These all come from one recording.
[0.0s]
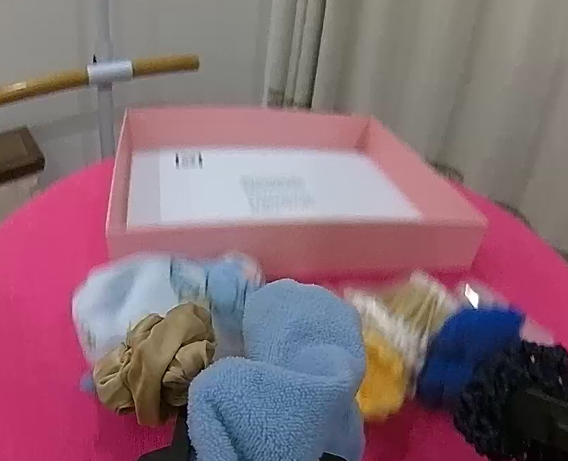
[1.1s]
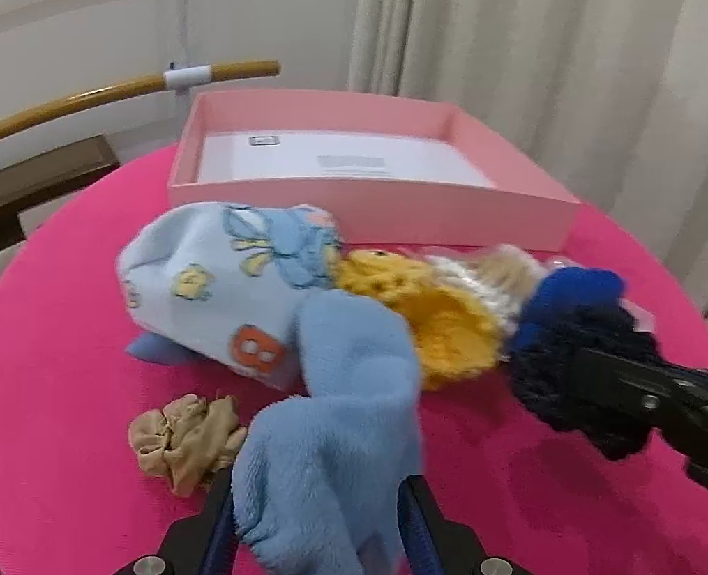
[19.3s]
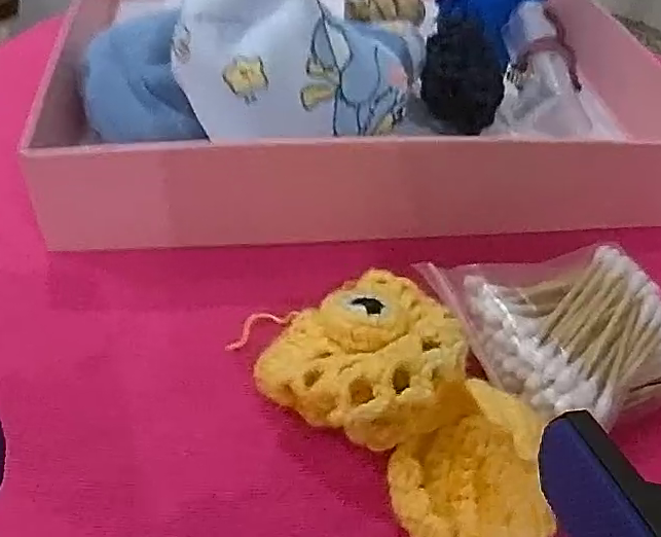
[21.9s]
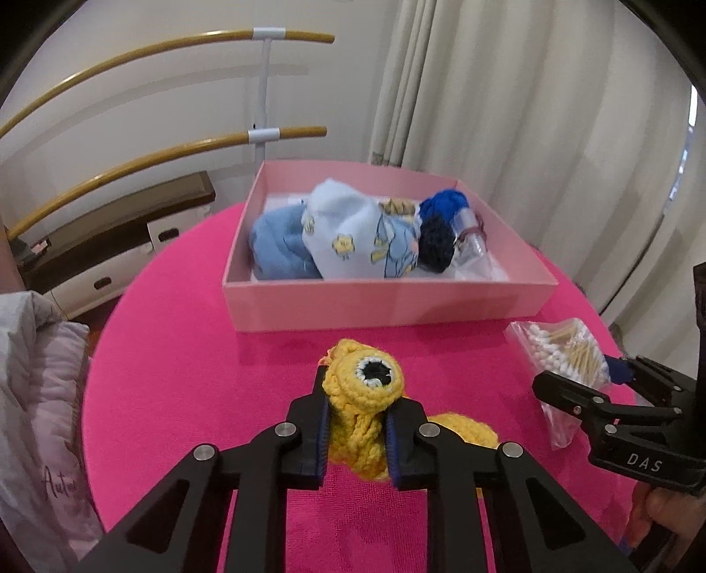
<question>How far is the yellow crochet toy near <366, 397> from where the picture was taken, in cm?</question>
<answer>Approx. 8.7 centimetres</answer>
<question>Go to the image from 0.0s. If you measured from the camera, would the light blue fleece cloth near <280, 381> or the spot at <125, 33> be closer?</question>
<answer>The light blue fleece cloth near <280, 381></answer>
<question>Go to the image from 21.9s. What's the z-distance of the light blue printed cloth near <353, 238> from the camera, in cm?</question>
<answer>Approx. 18.3 centimetres</answer>
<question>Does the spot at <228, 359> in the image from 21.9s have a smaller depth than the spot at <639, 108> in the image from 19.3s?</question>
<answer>Yes</answer>
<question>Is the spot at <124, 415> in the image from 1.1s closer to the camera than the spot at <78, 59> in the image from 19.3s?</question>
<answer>Yes</answer>
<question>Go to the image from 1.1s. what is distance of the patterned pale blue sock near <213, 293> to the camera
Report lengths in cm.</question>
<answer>Approx. 15.1 centimetres</answer>
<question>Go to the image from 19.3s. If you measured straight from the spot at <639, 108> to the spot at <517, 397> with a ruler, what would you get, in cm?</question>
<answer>Approx. 18.3 centimetres</answer>
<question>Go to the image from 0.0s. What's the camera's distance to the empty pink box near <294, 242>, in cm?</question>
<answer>Approx. 26.5 centimetres</answer>
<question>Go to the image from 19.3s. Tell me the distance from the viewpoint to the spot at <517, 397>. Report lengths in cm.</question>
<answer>Approx. 19.0 centimetres</answer>
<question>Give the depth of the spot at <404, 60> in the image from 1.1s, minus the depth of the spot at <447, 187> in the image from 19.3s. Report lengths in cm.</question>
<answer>97.3 centimetres</answer>
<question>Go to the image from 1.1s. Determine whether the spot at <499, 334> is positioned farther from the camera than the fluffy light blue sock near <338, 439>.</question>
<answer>Yes</answer>
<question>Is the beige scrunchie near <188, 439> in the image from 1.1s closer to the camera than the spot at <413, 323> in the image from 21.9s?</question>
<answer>Yes</answer>
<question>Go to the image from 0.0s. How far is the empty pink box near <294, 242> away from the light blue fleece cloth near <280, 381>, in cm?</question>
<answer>Approx. 17.5 centimetres</answer>
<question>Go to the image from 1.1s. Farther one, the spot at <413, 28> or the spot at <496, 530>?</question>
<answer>The spot at <413, 28></answer>
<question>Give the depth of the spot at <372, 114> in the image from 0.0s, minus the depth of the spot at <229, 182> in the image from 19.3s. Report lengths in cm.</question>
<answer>101.6 centimetres</answer>
